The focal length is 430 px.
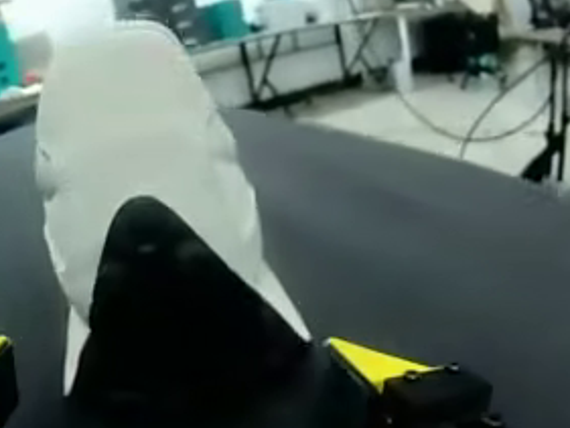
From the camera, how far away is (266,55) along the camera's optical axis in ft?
11.761

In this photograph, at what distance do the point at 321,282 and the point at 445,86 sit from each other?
4.117 m

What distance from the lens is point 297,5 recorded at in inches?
120.87

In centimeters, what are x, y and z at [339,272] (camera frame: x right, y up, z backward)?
(2.6, -2.7, -19.9)

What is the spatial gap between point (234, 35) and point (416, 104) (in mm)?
1558

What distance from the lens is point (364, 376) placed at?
92mm

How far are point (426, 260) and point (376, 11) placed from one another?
404.3 centimetres

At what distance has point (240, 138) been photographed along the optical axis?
1.392 ft

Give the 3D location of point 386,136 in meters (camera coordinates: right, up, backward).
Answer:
(0.680, 0.485, -2.736)

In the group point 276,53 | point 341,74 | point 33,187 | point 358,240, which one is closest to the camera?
point 358,240

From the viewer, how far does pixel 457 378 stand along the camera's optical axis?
0.082m

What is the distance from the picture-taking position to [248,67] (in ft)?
11.645

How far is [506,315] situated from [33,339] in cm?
20.7

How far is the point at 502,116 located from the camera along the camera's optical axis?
9.260 ft

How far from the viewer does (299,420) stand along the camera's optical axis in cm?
12.5

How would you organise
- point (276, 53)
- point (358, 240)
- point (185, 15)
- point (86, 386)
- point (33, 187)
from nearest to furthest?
point (86, 386)
point (358, 240)
point (33, 187)
point (185, 15)
point (276, 53)

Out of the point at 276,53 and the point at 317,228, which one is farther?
the point at 276,53

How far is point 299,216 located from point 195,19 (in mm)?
2843

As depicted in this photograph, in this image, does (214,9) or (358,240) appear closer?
(358,240)

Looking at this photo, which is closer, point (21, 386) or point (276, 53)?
point (21, 386)

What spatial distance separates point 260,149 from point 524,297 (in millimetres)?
272

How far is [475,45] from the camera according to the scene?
367.4cm

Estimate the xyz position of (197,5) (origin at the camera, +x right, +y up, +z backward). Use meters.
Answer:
(-0.598, 1.587, -2.936)
